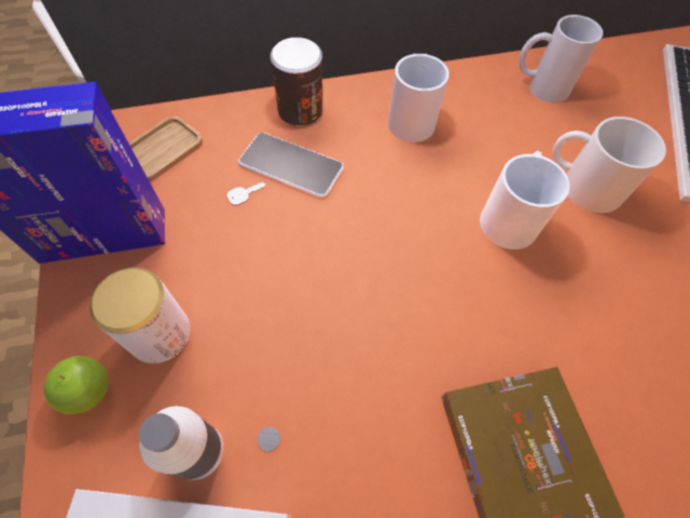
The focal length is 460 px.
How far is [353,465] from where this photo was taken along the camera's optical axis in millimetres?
501

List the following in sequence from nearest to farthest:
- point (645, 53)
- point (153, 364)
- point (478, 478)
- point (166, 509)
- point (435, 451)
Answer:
point (166, 509) → point (478, 478) → point (435, 451) → point (153, 364) → point (645, 53)

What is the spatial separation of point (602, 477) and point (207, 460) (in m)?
0.402

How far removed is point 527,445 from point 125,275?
46.0cm

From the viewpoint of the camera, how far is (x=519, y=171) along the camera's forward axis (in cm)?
61.5

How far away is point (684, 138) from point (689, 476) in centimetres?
50.9

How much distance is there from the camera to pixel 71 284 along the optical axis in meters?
0.598

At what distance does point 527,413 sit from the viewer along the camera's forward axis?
506 mm

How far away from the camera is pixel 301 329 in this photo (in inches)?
22.65

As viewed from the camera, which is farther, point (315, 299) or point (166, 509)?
point (315, 299)

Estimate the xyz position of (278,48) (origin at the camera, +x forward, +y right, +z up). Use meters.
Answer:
(0.667, -0.096, 0.304)

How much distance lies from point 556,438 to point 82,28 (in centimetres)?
102.6

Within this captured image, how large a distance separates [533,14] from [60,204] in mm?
1082

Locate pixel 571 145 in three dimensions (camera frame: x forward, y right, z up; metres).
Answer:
(0.737, 0.362, 0.181)

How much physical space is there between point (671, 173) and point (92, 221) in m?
0.828

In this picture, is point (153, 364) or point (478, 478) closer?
point (478, 478)

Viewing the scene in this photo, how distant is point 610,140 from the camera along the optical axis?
0.666m

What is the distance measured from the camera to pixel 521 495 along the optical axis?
46.7 cm

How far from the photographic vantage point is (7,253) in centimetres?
147.8

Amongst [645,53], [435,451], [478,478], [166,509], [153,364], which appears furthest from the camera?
[645,53]

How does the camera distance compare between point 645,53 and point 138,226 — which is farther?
point 645,53

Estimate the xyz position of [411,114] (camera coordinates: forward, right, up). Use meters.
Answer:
(0.684, 0.098, 0.213)

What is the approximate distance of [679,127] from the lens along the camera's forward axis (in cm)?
74.3
